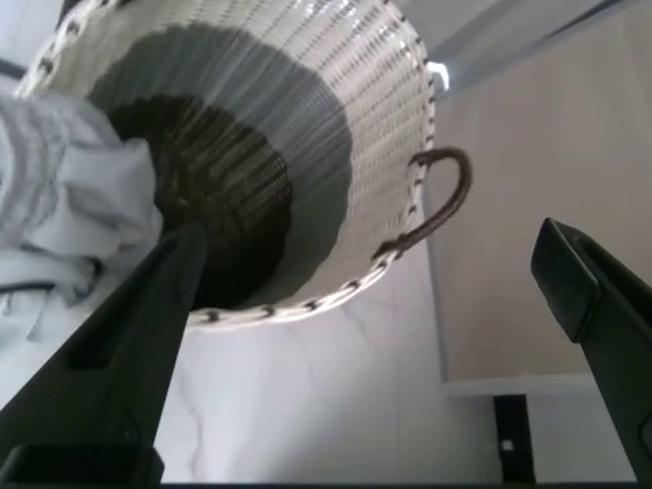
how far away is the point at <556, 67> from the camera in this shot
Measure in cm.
102.2 cm.
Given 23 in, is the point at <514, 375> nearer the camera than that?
No.
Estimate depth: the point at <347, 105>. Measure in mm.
621 mm.
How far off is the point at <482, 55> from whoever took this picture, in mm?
1293 mm.
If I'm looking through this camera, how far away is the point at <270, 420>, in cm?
81.5 cm.
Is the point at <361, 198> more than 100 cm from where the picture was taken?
No.
